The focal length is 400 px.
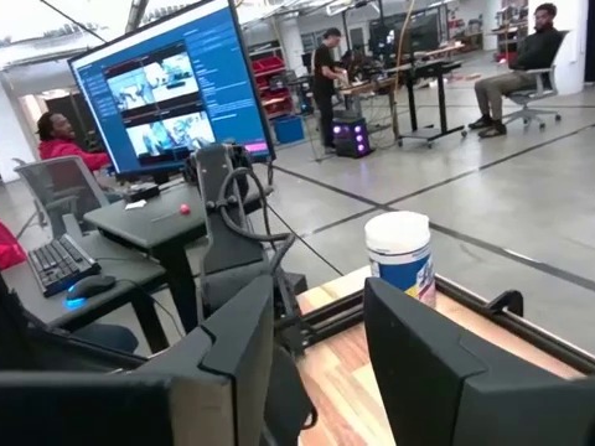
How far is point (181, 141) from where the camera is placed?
1225 millimetres

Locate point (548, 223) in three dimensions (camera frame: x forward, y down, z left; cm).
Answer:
(285.1, 0.4, -174.3)

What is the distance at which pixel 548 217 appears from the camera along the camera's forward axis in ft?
9.599

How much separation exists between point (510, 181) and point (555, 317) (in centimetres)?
197.1

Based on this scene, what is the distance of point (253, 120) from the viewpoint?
1063mm

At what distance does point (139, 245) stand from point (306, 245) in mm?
2244

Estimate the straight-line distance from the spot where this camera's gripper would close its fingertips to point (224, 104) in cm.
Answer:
105.2

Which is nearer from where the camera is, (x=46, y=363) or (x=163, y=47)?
(x=46, y=363)

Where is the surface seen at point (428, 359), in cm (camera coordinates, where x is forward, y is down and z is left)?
(6.8, 2.3, -2.2)

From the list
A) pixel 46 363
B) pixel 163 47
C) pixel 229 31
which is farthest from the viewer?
pixel 163 47

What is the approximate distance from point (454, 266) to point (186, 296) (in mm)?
1930

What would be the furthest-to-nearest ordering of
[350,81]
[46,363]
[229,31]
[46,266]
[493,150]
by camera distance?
[350,81]
[493,150]
[46,266]
[229,31]
[46,363]

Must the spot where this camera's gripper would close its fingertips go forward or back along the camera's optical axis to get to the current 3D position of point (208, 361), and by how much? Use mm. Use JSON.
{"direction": "back", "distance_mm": 48}

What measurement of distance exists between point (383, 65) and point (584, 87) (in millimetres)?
2797

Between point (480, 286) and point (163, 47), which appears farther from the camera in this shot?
point (480, 286)

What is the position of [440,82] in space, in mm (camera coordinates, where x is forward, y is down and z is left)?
(5097, -1763, -1787)

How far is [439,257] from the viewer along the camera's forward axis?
2718mm

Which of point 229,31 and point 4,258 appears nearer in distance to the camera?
point 229,31

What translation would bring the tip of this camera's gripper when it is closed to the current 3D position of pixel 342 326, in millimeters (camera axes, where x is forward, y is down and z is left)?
(690, 186, -83)

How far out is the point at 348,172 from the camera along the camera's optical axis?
4.886 m

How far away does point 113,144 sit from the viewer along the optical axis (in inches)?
54.68

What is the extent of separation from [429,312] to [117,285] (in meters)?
1.077

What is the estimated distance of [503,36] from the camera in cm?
537.3

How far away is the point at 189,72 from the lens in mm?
1090

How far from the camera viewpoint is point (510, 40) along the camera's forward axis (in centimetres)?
527.3

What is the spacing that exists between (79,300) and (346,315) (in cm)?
67.0

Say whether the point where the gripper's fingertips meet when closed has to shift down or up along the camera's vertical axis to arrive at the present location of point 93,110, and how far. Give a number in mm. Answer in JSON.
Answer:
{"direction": "up", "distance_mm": 408}
